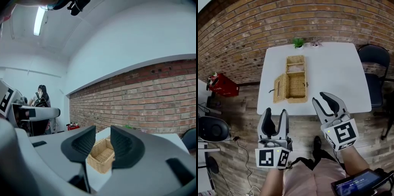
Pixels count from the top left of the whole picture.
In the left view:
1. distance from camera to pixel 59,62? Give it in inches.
74.0 in
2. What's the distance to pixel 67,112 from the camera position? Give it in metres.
1.918 m
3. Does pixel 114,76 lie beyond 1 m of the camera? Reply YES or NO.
NO
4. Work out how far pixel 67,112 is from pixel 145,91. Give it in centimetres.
220.0 cm
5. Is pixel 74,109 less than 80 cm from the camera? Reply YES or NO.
NO
